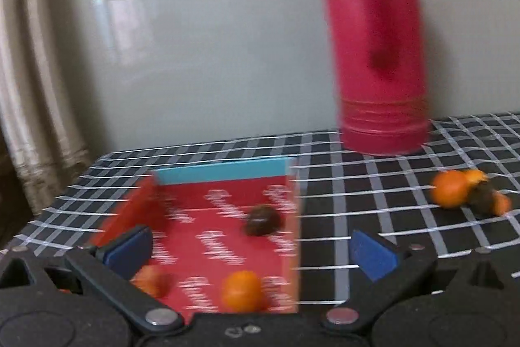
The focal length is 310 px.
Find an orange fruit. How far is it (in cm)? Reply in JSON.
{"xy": [242, 291], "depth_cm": 19.9}
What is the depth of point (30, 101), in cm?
50.9
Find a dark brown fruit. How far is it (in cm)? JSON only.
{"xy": [263, 219], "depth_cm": 28.8}
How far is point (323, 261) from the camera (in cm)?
24.8
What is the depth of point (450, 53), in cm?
44.5
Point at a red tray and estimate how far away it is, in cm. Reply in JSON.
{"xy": [195, 227], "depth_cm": 32.2}
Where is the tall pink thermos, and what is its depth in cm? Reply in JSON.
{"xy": [376, 33], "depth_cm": 31.1}
